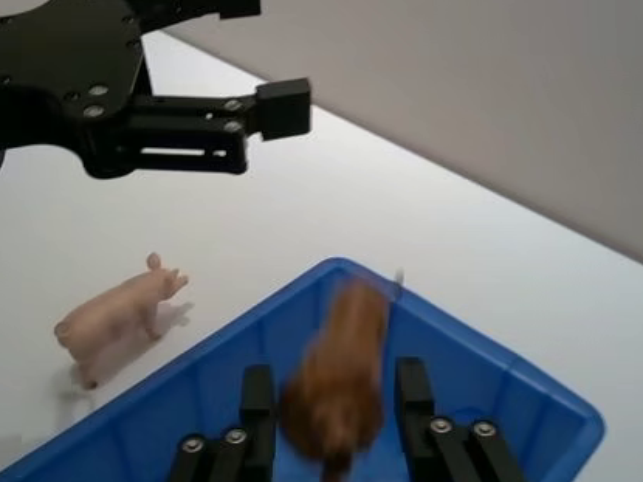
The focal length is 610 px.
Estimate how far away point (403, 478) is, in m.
0.336
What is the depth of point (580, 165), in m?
0.508
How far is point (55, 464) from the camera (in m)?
0.264
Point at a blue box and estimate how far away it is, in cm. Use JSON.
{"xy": [135, 397], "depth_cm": 29.0}
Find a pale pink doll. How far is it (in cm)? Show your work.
Position in the image: (120, 316)
Endpoints: (72, 359), (182, 271)
Span in the image = sqrt((182 - 72)^2 + (359 - 271)^2) = 141 px
Physical span: about 8.7 cm
Depth = focal length * physical span / span in the image = 610 * 8.7 / 141 = 37.6 cm
